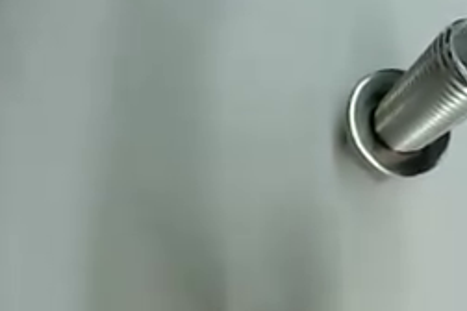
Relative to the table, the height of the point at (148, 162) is 0.0 centimetres.
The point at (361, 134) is 1.5 centimetres above the table.
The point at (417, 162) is 1.7 centimetres above the table.
